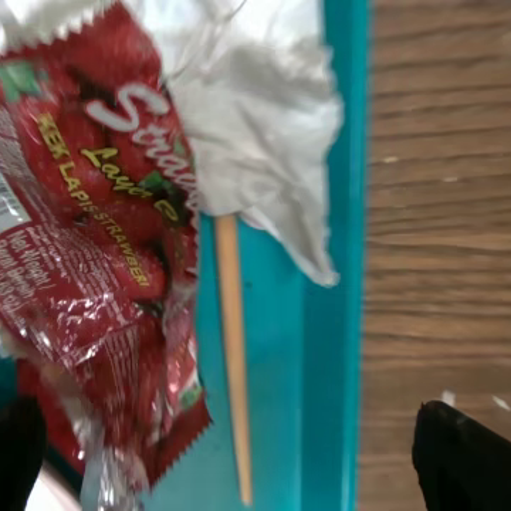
After going 3 centimeters forward, am I still short of the stick?
Answer:
Yes.
